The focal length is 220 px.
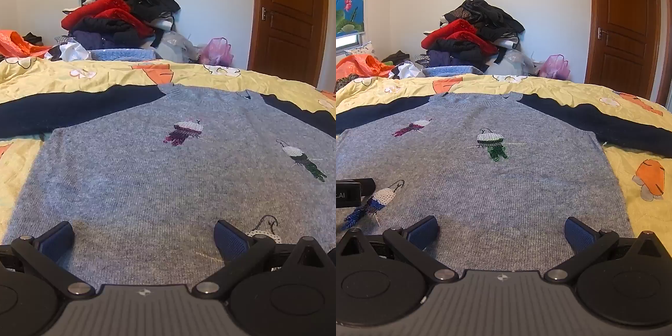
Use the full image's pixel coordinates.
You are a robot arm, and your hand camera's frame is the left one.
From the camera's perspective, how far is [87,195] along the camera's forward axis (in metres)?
0.157

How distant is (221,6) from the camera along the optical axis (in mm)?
1646

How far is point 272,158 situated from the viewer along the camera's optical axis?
21.5cm

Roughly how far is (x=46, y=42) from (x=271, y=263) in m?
2.765

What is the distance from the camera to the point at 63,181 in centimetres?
16.6

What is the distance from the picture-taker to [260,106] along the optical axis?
0.343 meters

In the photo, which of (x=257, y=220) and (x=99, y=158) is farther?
(x=99, y=158)

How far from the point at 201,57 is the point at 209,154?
5.870ft

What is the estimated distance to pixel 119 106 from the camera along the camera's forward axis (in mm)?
285

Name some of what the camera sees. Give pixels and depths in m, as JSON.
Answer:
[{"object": "small grey knit sweater", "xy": [161, 175], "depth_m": 0.183}, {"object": "wooden door", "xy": [290, 26], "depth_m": 1.623}]

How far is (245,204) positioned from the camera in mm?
162

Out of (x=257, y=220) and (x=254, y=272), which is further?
(x=257, y=220)

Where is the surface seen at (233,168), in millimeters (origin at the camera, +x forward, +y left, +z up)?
(197, -60, 0)

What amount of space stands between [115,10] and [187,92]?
4.277 feet

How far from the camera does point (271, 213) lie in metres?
0.155

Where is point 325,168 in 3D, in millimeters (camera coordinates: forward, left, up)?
(211, -190, 0)

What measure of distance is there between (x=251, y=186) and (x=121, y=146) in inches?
5.08

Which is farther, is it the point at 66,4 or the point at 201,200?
the point at 66,4
